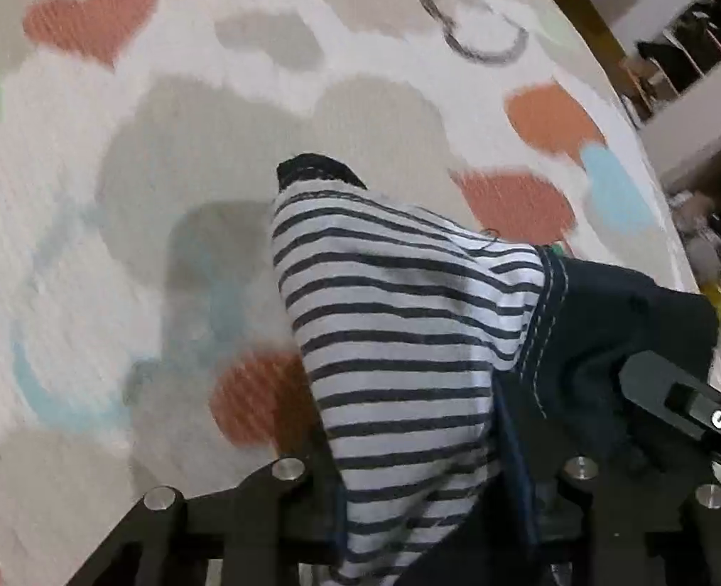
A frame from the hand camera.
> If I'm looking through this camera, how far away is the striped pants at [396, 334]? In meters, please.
0.105
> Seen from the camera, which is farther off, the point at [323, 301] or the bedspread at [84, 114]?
bedspread at [84, 114]
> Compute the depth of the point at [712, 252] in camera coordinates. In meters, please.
1.118
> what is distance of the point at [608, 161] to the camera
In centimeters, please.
32.0
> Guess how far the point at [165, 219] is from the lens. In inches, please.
6.6
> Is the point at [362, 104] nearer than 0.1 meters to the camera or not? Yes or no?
No
